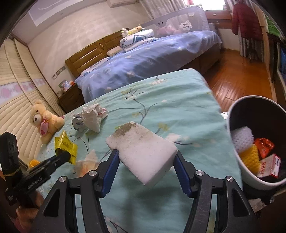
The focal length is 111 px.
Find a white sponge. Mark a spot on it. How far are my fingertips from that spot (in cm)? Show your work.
Where the fingertips would meet: at (146, 153), depth ≈ 12.9 cm
White sponge: at (143, 152), depth ≈ 10.6 cm
Forward = object depth − fingertip depth = 10.6 − 12.9 = -2.3 cm
Right of the fingertips ≈ -0.3 cm
Down from the fingertips ≈ -0.8 cm
Total distance = √(forward² + right² + down²) = √((-2.3)² + (-0.3)² + (-0.8)²) = 2.5 cm
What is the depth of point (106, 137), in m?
0.234
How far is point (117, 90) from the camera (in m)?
0.395
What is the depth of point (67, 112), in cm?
176.3
